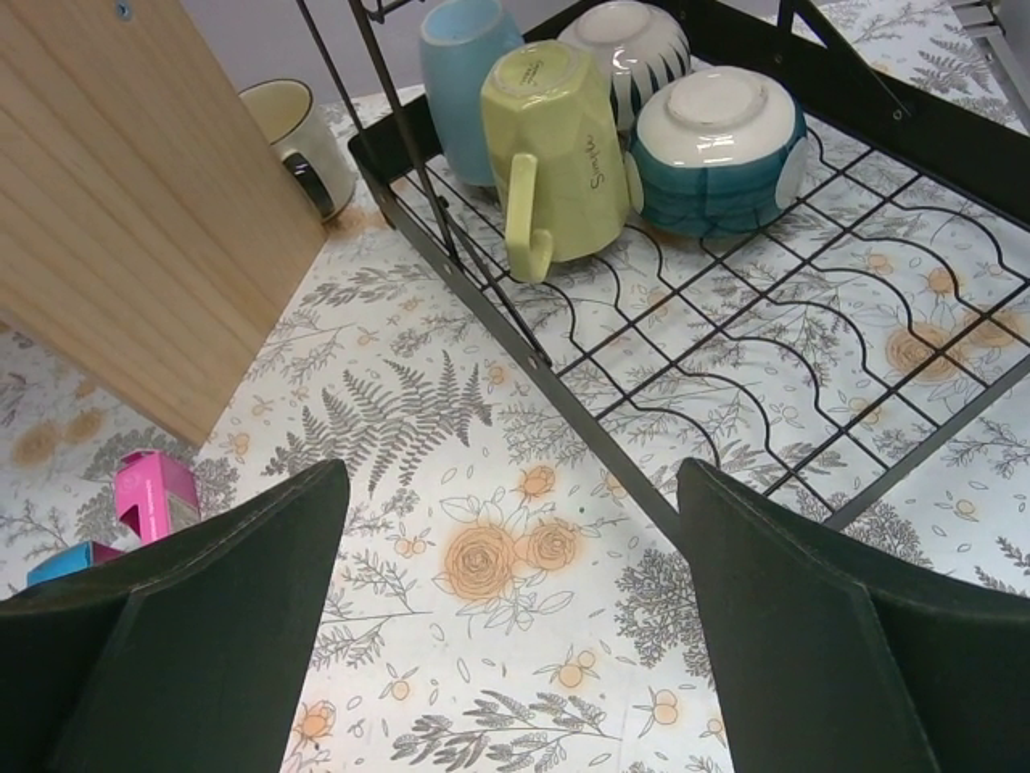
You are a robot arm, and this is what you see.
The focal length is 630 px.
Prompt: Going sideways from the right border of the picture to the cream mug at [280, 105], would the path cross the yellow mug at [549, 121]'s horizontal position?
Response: yes

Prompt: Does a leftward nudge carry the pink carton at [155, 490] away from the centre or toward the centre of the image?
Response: away from the centre

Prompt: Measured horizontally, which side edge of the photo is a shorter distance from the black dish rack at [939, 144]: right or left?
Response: right

